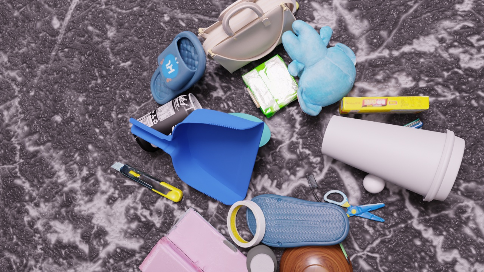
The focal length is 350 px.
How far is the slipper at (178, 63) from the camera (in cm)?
72.4
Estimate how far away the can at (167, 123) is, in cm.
75.5
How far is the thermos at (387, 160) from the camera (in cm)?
64.5
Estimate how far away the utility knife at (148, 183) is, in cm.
78.9
